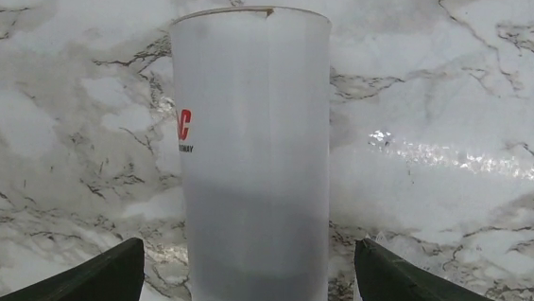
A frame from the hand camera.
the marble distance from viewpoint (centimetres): 19.4
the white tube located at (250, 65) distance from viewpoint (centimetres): 12.8
